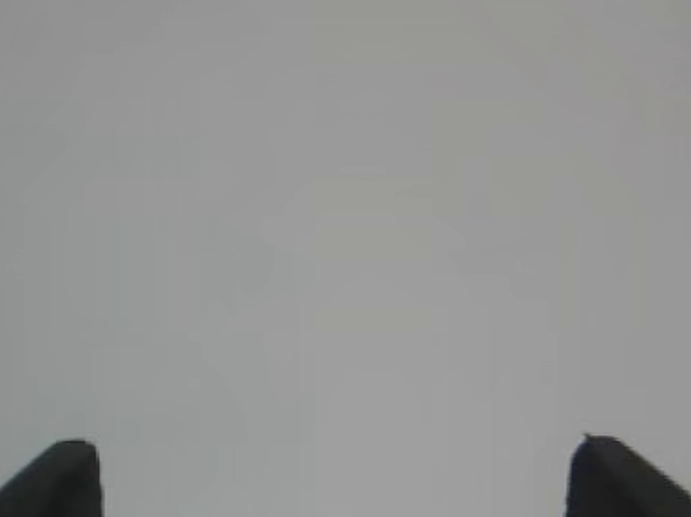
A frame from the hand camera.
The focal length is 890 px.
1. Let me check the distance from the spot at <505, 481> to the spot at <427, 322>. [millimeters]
158 mm
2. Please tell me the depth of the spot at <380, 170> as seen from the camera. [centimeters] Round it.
63 cm
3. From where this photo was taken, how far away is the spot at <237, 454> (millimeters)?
670 mm
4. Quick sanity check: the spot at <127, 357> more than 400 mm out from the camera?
yes
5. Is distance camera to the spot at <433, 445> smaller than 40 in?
yes
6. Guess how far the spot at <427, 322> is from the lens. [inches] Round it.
26 in
